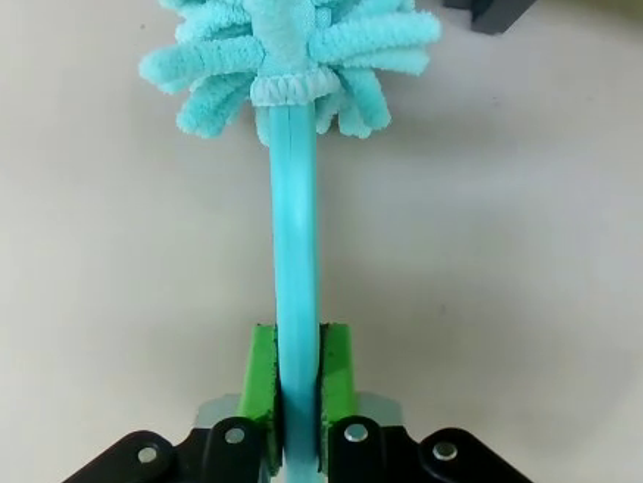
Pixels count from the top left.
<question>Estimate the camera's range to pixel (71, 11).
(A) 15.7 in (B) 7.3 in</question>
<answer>(B) 7.3 in</answer>
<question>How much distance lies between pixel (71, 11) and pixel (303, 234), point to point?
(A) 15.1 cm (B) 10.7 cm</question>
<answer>(A) 15.1 cm</answer>
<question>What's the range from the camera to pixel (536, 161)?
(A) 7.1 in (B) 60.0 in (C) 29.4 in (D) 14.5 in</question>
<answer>(A) 7.1 in</answer>
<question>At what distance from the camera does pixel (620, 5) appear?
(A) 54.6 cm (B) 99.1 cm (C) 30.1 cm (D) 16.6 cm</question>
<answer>(D) 16.6 cm</answer>
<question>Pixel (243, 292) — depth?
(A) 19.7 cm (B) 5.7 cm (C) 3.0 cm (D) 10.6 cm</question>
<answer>(A) 19.7 cm</answer>
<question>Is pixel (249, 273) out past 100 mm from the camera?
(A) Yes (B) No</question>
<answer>(A) Yes</answer>
